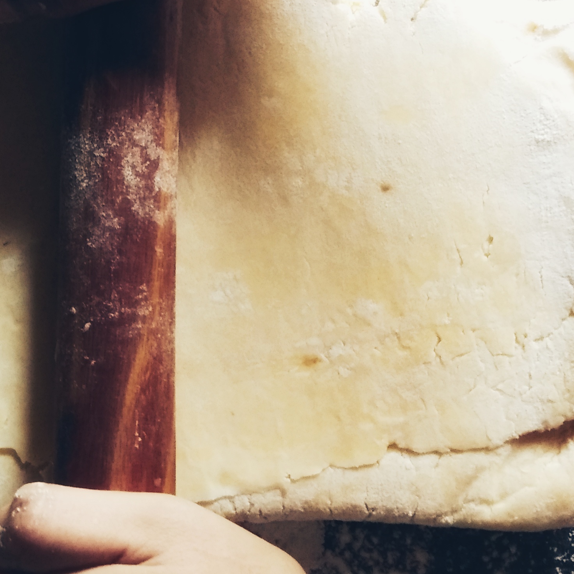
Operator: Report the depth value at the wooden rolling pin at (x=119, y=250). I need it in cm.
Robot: 34.2
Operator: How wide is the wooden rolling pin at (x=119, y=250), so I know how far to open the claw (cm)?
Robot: 3.2
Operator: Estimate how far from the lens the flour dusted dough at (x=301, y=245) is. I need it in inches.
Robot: 14.7
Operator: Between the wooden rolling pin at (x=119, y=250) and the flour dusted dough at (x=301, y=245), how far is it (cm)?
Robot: 6.3
